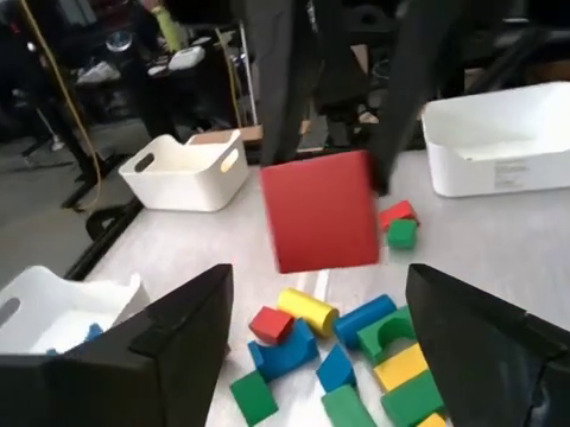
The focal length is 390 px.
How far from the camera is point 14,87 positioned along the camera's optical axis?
6.886 ft

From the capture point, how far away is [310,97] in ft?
0.487

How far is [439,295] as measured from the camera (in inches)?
3.48

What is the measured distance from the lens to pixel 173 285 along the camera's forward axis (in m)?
0.516

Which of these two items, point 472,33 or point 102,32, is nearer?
point 472,33

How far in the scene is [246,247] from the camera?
1.782 feet

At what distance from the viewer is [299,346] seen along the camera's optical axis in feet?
1.204

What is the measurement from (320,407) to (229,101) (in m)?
2.193

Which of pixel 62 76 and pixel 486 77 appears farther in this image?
pixel 62 76

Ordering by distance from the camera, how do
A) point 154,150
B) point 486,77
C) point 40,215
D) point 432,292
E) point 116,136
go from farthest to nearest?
point 116,136
point 40,215
point 154,150
point 486,77
point 432,292

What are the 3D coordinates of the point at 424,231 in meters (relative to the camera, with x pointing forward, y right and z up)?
(0.480, 0.173, -0.023)

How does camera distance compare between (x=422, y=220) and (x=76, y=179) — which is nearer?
(x=422, y=220)

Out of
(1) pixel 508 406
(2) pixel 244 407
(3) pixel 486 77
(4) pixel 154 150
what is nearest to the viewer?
(1) pixel 508 406

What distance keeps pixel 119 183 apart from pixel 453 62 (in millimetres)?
2839

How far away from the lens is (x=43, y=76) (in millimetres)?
2086

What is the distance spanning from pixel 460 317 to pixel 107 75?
2357 millimetres

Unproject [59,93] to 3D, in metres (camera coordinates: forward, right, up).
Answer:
(2.172, -1.294, 0.692)

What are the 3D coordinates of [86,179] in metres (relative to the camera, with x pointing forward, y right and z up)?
(2.866, -1.506, 0.255)

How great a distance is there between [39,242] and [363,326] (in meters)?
2.476

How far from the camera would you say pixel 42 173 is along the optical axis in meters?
3.217

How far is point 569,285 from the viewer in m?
0.372

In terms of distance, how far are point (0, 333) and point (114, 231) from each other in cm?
23.7

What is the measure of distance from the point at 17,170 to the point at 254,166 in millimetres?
3611
